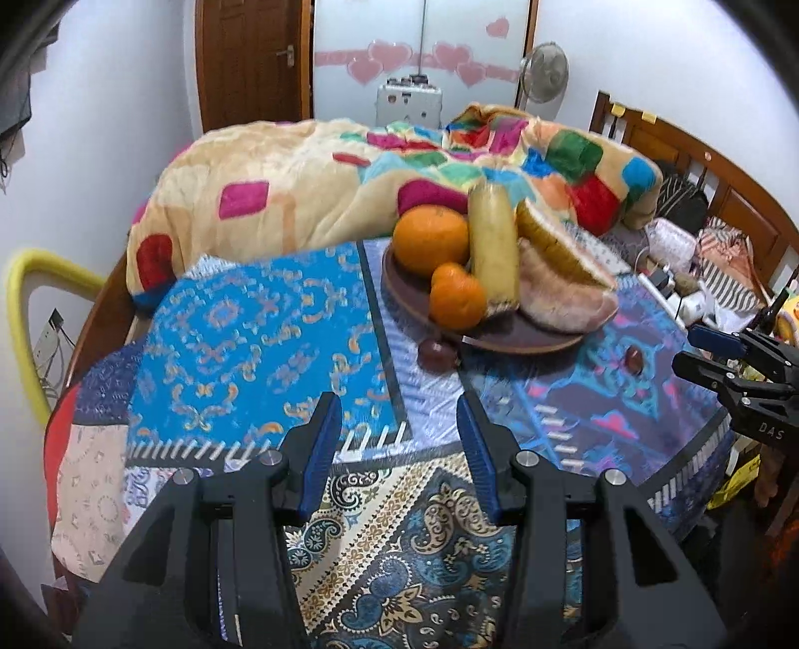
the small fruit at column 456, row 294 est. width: 1.4 in.
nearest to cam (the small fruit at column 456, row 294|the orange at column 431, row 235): The small fruit.
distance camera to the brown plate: 8.3 in.
